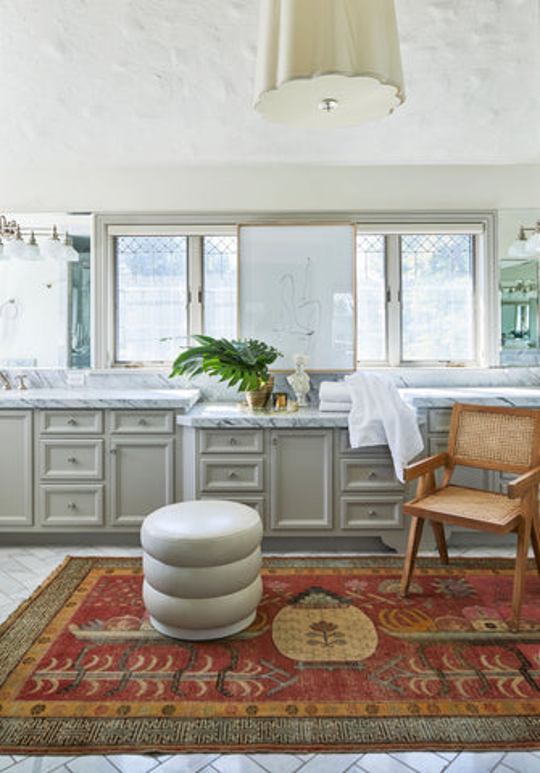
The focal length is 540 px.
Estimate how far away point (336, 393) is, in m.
3.277
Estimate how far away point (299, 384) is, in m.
3.666
